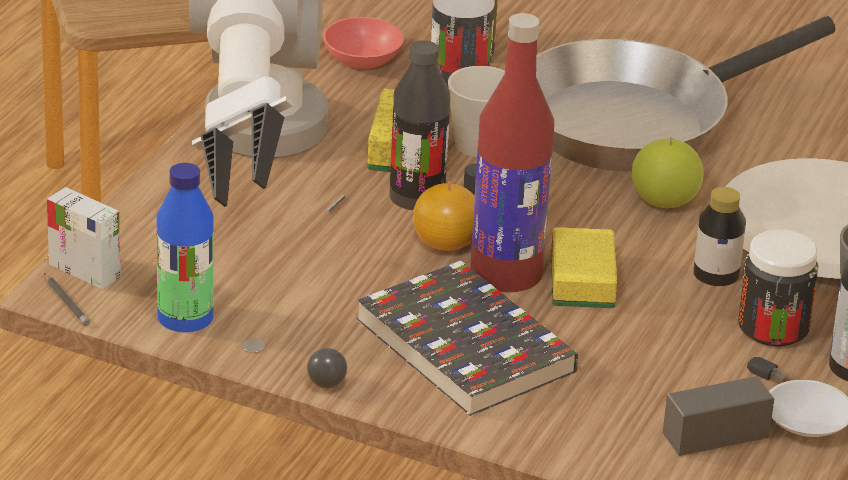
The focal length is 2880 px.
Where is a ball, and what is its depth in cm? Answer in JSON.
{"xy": [327, 368], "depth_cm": 280.3}
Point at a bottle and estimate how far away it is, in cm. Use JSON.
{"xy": [513, 169], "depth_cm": 289.5}
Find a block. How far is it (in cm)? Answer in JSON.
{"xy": [718, 415], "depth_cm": 275.0}
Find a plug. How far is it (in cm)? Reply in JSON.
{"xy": [767, 370], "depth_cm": 286.5}
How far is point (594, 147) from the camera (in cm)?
314.9
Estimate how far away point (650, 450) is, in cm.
276.8
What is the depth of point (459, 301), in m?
2.920
